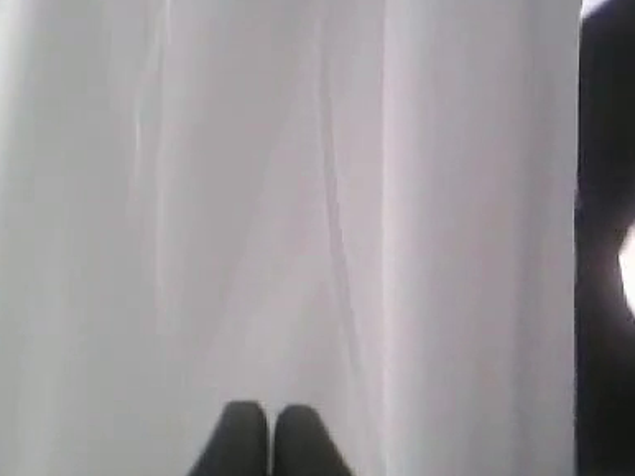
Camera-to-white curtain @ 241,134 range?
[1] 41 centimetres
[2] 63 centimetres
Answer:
[2]
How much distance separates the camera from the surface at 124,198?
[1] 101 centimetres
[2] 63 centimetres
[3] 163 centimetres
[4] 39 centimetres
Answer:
[2]
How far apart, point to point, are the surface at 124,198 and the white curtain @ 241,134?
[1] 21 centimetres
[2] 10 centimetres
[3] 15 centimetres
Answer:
[2]
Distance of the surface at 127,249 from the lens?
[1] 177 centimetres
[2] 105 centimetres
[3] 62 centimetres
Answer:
[3]
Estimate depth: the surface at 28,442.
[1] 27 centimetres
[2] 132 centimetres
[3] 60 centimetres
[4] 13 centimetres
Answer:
[3]
